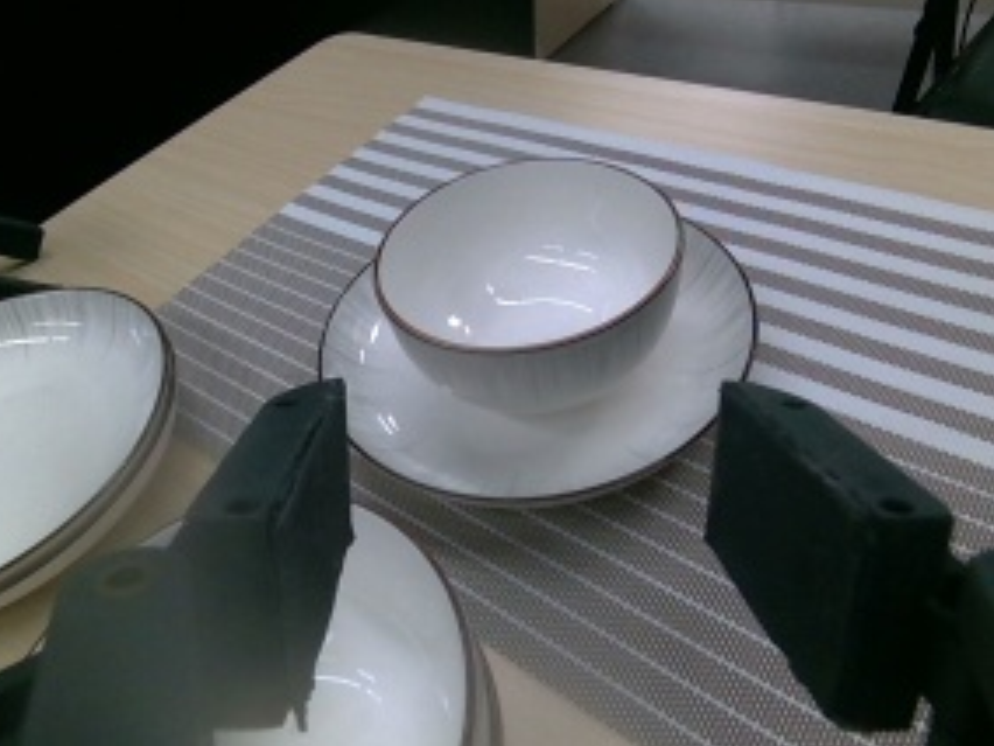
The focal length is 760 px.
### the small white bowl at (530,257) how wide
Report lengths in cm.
10.9 centimetres

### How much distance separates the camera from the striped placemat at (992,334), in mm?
308 millimetres

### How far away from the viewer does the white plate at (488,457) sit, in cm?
30.3 centimetres

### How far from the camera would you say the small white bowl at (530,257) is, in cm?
30.9 centimetres

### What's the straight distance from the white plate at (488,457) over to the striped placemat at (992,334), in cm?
21.2 centimetres

